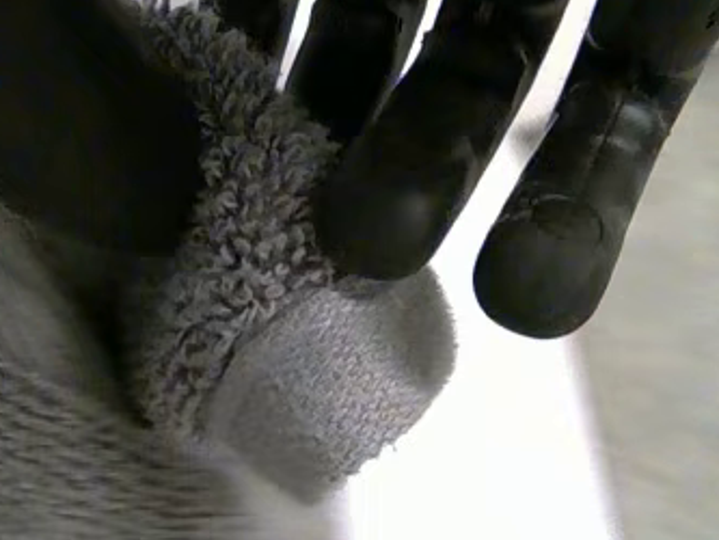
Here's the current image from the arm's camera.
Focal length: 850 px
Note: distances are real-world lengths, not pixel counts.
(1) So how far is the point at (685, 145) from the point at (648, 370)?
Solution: around 0.214 m
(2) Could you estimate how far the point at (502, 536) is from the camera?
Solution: around 0.440 m
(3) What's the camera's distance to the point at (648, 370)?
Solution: around 0.701 m
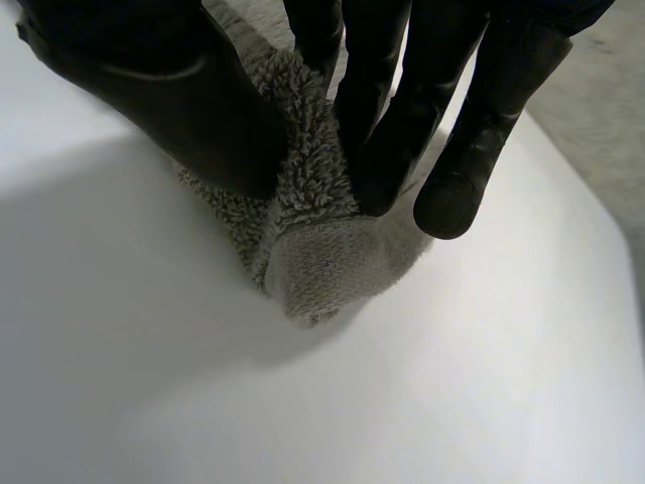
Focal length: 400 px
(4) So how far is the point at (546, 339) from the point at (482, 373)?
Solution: around 0.086 m
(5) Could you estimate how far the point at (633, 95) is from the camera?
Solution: around 0.499 m
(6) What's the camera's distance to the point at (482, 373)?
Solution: around 0.187 m
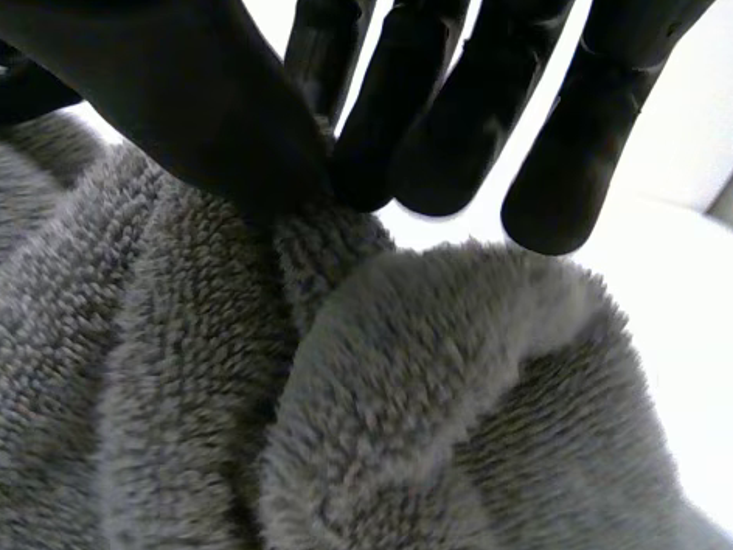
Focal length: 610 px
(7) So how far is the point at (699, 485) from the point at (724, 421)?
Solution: around 0.080 m
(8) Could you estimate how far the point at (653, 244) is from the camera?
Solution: around 0.614 m
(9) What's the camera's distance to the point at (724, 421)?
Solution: around 0.381 m
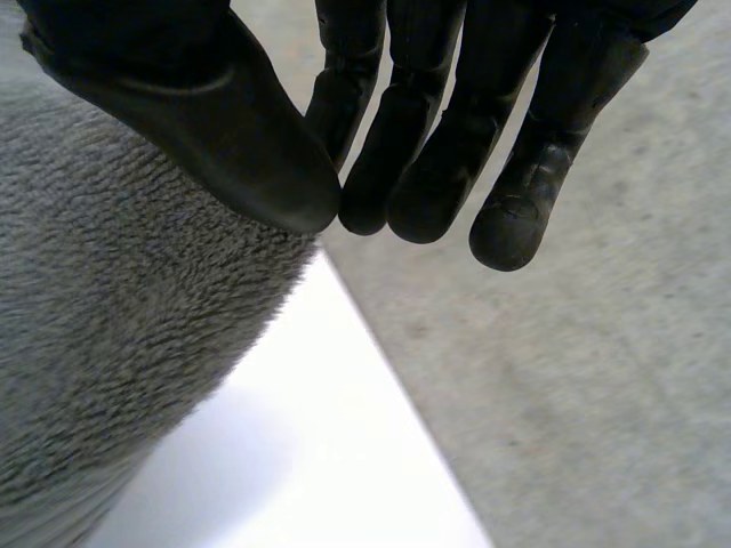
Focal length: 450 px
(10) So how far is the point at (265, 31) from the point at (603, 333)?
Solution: around 0.757 m
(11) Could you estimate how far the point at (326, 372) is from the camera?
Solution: around 0.590 m
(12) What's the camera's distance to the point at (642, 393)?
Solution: around 0.537 m
